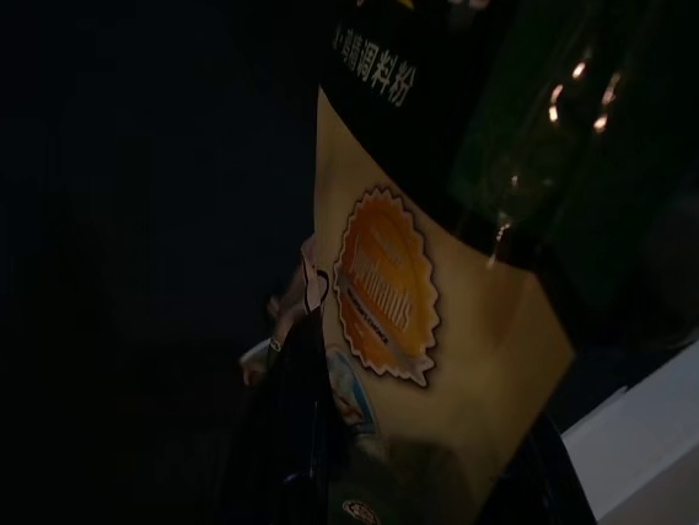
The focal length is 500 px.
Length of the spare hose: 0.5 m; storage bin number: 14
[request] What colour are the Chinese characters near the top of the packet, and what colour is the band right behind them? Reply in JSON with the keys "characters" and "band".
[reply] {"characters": "white", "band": "black"}
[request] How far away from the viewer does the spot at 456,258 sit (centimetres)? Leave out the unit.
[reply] 5.7
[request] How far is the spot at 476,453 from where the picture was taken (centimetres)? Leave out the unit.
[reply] 6.0
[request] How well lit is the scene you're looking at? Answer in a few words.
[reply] Very dark and dimly lit
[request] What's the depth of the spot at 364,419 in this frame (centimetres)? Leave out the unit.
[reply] 6.8
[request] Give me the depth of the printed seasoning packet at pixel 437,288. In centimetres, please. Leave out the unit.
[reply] 5.8
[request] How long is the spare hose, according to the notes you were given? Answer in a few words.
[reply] 0.5 m
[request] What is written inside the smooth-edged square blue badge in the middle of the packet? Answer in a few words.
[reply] The badge is round, orange and jagged-edged
